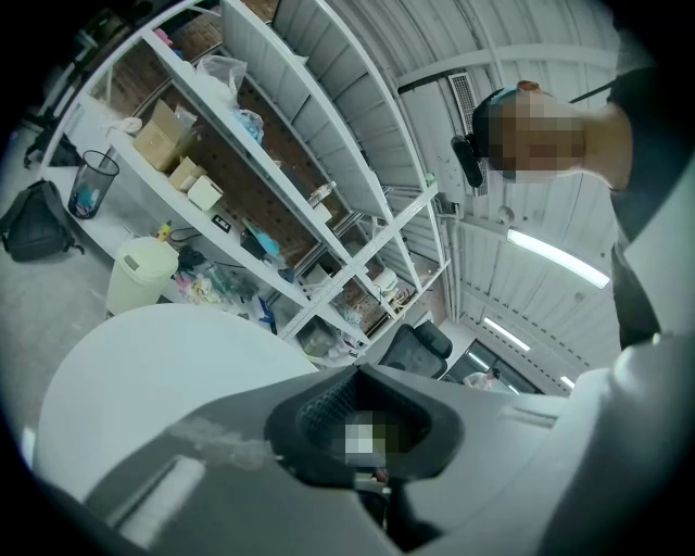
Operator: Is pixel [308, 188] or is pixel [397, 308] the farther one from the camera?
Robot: Pixel [397, 308] is farther.
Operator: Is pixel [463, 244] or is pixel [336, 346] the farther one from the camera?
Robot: Pixel [463, 244] is farther.
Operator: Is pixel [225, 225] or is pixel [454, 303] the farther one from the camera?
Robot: Pixel [454, 303] is farther.
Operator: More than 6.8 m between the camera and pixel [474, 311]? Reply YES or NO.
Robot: NO
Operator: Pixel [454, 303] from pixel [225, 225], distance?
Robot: Straight line: 4.17 m.
